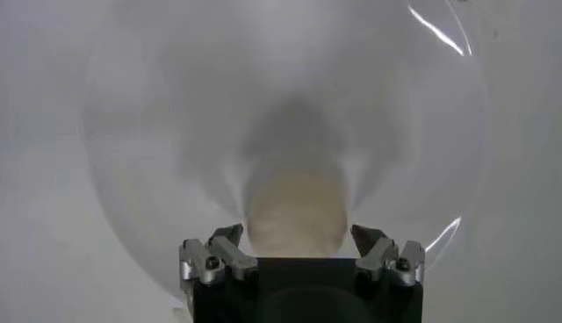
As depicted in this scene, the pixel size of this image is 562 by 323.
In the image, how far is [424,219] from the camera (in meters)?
0.260

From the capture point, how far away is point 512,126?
0.865 feet

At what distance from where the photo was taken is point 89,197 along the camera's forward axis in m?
0.235

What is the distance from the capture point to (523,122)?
26.4 cm

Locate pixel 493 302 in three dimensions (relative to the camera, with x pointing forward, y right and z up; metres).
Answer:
(0.275, 0.202, -0.135)

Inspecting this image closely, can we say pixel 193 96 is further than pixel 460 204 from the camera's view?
No

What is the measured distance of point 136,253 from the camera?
0.236 m

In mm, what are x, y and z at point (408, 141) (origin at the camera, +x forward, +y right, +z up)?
(254, 110, 19)

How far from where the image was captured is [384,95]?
249mm

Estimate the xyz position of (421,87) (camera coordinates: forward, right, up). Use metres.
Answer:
(0.250, 0.120, 0.066)

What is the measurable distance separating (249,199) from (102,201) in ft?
0.394

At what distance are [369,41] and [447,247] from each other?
0.652ft

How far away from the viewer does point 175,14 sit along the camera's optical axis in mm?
221

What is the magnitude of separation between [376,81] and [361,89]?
15mm

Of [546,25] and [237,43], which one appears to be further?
[546,25]

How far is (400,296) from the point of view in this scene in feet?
0.460

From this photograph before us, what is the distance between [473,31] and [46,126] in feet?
1.219

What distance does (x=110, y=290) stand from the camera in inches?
9.49

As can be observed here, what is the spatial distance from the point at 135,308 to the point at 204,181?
12.6cm
